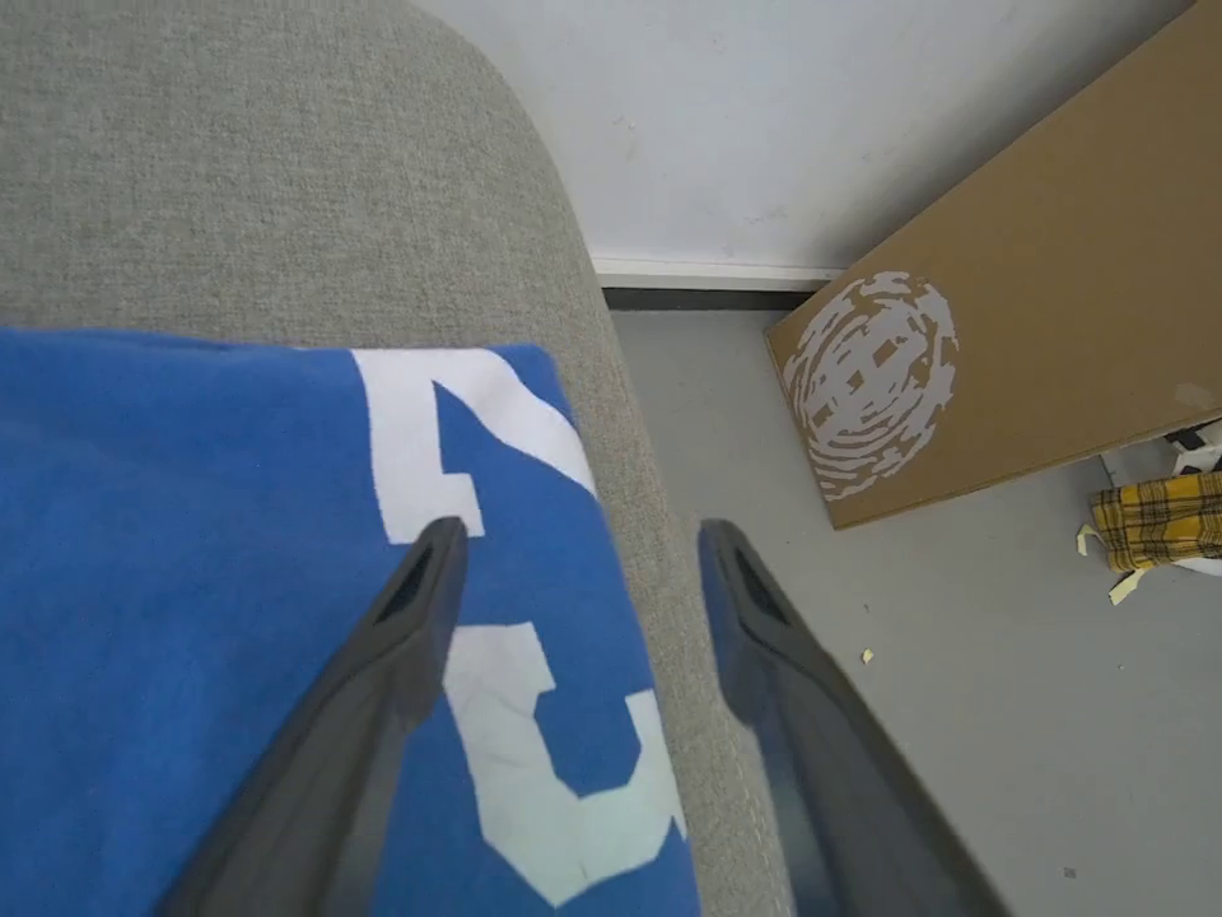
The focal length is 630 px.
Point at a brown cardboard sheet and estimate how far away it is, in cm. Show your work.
Pixel: (1109, 256)
Edge pixels: (1064, 105), (1163, 430)
Size in pixels = sqrt((1163 - 1064)**2 + (430 - 105)**2) = 340 px
Actual size ~ 23.9 cm
Distance = focal length * actual size / size in pixels = 630 * 23.9 / 340 = 44.3 cm
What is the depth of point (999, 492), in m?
0.790
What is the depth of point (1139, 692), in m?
0.776
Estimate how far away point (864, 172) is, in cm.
54.3
